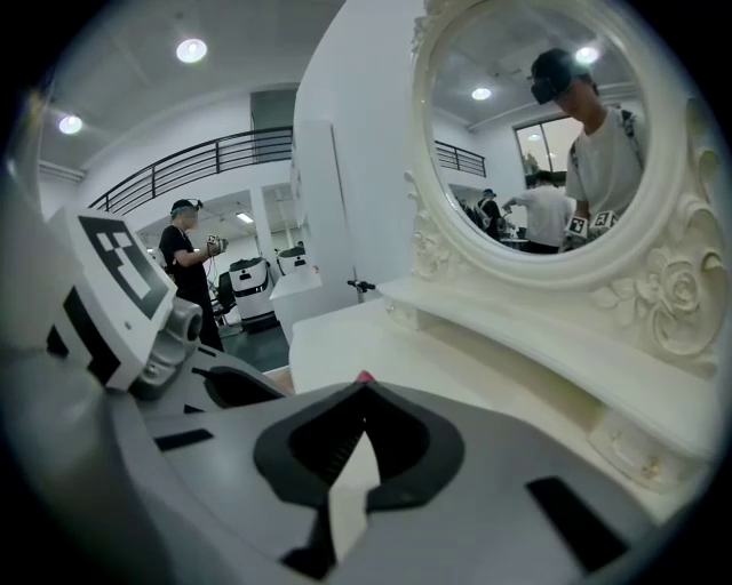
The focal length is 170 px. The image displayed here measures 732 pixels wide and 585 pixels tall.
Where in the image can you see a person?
(184, 269)

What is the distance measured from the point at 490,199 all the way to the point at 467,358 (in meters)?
0.337

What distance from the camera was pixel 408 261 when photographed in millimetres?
597

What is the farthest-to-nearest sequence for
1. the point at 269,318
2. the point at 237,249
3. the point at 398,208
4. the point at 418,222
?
the point at 237,249, the point at 269,318, the point at 398,208, the point at 418,222

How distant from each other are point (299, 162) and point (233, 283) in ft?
6.465

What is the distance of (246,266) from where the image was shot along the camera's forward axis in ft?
6.892

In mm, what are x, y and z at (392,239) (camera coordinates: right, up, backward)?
(103, 227, -661)

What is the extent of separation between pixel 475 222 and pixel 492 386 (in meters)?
0.341

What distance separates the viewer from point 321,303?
1185 millimetres

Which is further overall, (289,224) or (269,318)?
(289,224)

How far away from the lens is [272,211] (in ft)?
10.728

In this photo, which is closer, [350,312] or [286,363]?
[350,312]

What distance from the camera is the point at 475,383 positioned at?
24.4 cm

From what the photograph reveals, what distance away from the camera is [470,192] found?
0.330m

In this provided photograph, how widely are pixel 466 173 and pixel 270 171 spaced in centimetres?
347.5

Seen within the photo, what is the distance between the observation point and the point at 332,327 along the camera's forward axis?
530 mm

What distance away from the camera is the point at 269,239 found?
107.87 inches

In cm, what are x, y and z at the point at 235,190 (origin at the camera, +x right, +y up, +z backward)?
(-231.4, 187.2, -231.4)

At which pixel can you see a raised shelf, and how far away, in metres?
[516, 342], 0.190 metres
